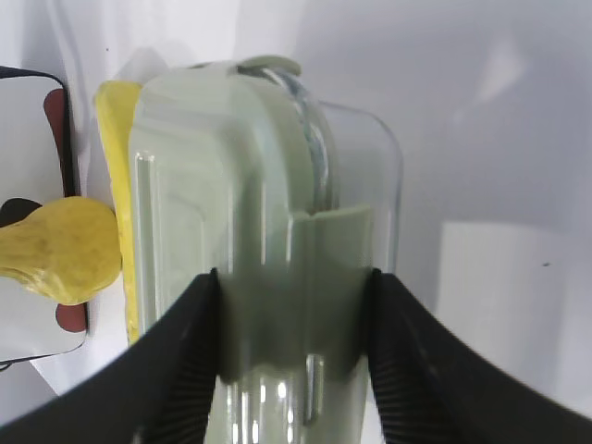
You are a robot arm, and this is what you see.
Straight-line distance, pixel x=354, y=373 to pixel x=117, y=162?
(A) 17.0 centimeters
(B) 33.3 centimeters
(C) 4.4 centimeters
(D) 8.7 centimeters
A
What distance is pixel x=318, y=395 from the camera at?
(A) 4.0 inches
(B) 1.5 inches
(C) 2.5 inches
A
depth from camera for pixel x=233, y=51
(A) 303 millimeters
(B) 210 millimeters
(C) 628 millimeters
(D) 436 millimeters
B
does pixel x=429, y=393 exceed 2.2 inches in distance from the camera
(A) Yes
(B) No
A
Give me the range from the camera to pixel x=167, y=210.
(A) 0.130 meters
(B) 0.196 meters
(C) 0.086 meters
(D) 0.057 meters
A
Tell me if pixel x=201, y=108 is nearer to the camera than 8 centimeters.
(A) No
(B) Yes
A
